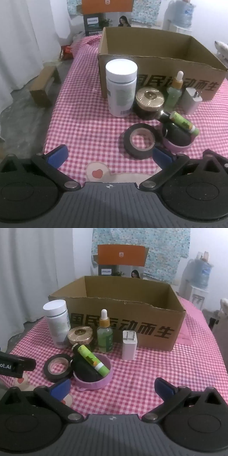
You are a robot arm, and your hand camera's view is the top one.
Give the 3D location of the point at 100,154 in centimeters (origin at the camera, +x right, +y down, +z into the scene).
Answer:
(-2.2, 6.5, 20.9)

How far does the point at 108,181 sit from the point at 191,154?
152 mm

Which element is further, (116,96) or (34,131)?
(34,131)

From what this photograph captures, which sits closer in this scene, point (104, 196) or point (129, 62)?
point (104, 196)

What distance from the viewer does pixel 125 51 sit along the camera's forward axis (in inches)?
15.49

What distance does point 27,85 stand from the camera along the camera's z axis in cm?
104.2

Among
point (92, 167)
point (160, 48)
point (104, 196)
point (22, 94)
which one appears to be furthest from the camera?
point (22, 94)

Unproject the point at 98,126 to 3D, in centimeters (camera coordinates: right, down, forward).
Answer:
(-2.7, 2.3, 24.3)

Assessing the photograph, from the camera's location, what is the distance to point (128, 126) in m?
0.241

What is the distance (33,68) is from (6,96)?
379 millimetres

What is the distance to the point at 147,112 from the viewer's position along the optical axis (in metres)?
0.235

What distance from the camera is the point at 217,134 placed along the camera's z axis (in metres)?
0.220

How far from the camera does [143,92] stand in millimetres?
239

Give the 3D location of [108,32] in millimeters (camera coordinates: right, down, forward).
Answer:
(-14, -244, 342)

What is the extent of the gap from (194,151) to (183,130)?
0.055m

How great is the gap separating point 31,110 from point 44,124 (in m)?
0.208

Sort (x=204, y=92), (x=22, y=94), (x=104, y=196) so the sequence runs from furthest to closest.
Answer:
(x=22, y=94) > (x=204, y=92) > (x=104, y=196)

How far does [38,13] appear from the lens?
82.7cm

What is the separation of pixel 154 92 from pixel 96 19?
1.015 metres

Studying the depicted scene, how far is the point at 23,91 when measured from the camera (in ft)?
3.268

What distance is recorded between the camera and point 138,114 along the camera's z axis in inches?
9.83

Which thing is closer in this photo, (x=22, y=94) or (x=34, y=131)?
(x=34, y=131)

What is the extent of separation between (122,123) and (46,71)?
0.873m
